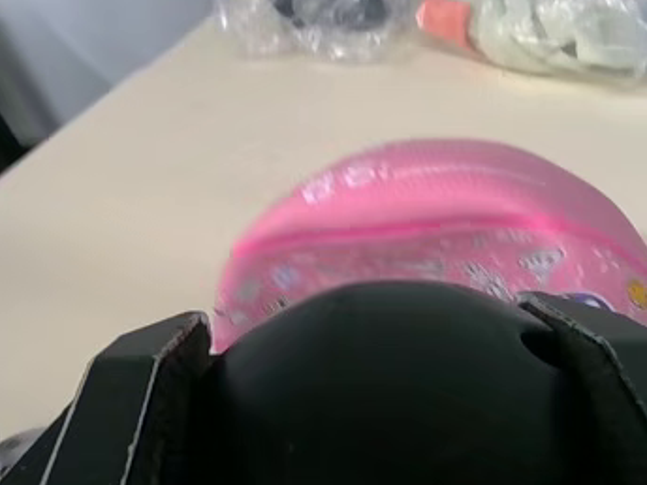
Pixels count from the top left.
what's the gap in depth from the spot at pixel (269, 224) to the spot at pixel (595, 72)
Measure in cm. No need to be exact. -> I'd say 25 centimeters.
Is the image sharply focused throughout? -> No, it is rather blurry.
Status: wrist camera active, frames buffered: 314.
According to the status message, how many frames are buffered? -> The status message reports 314 buffered frames.
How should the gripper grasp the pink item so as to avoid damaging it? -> Gently, with light, even pressure.
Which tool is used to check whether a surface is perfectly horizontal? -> A spirit level.
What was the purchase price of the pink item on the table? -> The photo cannot show that.
